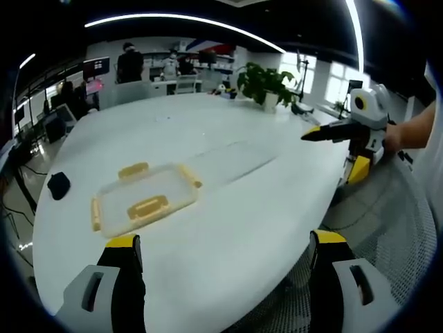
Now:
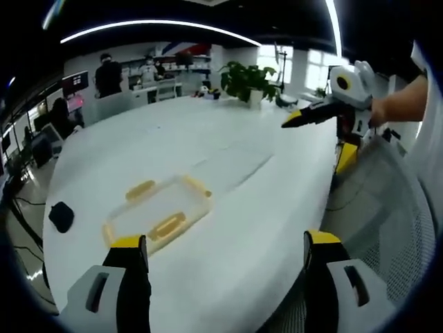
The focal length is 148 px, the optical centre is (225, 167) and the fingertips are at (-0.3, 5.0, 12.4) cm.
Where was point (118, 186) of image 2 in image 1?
[116, 166]
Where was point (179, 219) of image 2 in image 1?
[160, 202]
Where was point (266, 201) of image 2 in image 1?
[260, 201]
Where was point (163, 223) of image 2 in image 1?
[143, 202]
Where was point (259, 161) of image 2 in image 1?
[261, 161]
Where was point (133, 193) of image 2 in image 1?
[125, 172]
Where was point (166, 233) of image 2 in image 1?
[145, 214]
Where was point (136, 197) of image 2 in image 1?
[127, 176]
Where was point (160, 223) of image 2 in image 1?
[141, 202]
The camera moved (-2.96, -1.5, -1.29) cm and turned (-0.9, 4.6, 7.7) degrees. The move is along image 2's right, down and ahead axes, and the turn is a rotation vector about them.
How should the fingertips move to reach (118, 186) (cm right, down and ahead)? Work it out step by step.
Match in image 1: (116, 166)
Lens distortion: too large to triangulate
Estimated depth ≈ 25.7 cm
Right of the camera ≈ -23.2 cm
Down from the camera ≈ 4.3 cm
From the fingertips = (right, down, depth) - fingertips = (-23.2, 4.3, 25.7) - (-0.3, 5.0, 12.4) = (-22.9, -0.7, 13.3) cm
Would closing now pinch that exact spot? no
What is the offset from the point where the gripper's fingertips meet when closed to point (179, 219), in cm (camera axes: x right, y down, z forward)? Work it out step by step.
Match in image 1: (160, 202)
Lens distortion: small
Corrected for the turn = (160, 202) rotated by (0.9, -4.6, -7.7) degrees = (151, 210)
Disparity in x = 151 - 179 = -28 px
Pixels from centre = 151 - 225 = -74 px
Depth = (focal length * move right - pixels from centre * move ahead) / disparity = (148 * (-2.96) - (-74) * (-1.29)) / (-28) = (-438.08 - 95.46) / (-28) = -533.54 / (-28) = 19.1 cm
Right of the camera ≈ -6.4 cm
Down from the camera ≈ 7.3 cm
From the fingertips = (right, down, depth) - fingertips = (-6.4, 7.3, 19.1) - (-0.3, 5.0, 12.4) = (-6.1, 2.3, 6.7) cm
Would closing now pinch that exact spot? no
